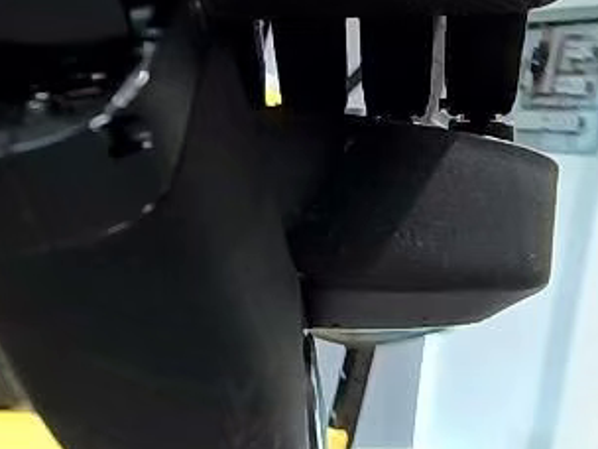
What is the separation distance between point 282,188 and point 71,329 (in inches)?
1.30

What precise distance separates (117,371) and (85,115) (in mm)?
36

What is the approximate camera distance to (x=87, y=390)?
85 millimetres

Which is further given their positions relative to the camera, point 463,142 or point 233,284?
point 463,142

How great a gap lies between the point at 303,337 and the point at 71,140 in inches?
1.85

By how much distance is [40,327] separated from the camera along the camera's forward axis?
3.01 inches

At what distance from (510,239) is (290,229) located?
0.041 meters

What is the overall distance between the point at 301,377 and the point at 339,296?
0.59 inches

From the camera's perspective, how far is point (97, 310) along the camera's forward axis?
7.4 centimetres

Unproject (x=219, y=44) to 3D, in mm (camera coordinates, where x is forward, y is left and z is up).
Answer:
(71, 10, 22)

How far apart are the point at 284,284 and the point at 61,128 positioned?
0.121 feet

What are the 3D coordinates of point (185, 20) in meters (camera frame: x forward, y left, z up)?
(0.065, 0.013, 0.023)

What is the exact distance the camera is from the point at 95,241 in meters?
0.067

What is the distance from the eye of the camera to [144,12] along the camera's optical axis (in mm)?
62

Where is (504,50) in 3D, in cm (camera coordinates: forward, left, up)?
(12.0, -4.4, 3.7)

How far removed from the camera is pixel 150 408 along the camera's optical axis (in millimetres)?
87

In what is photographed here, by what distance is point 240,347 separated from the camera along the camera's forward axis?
8.1 cm

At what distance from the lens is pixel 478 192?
3.85 inches

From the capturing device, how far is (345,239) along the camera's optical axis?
0.293ft

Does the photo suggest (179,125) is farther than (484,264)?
No
